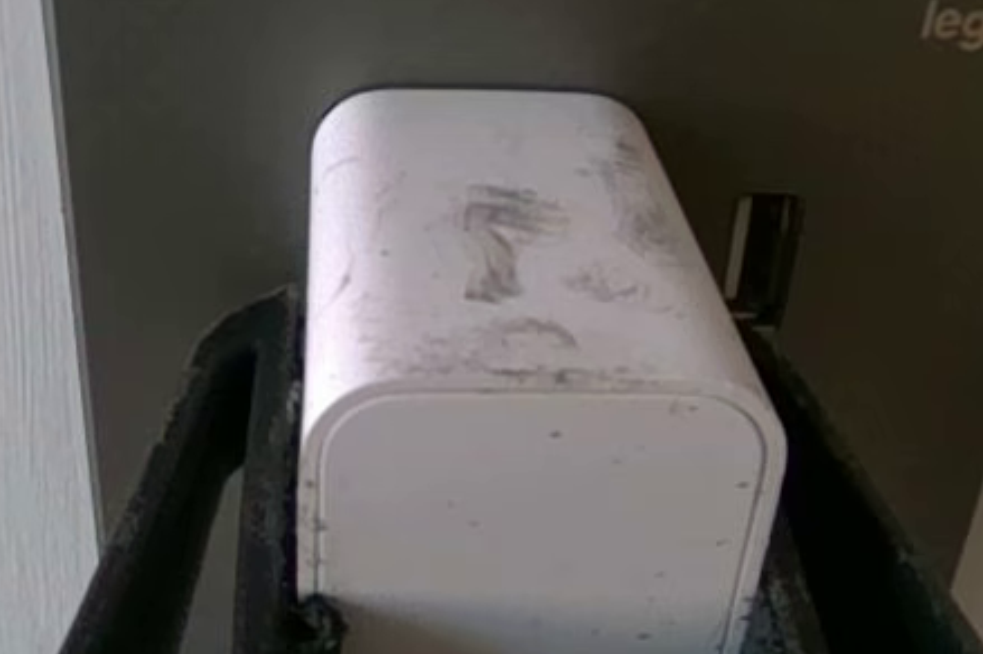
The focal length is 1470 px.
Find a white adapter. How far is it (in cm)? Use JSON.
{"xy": [543, 440], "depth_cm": 9.2}
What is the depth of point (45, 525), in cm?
15.8
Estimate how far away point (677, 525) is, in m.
0.096
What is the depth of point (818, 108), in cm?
12.5
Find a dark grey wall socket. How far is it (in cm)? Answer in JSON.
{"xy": [860, 70], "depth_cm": 12.3}
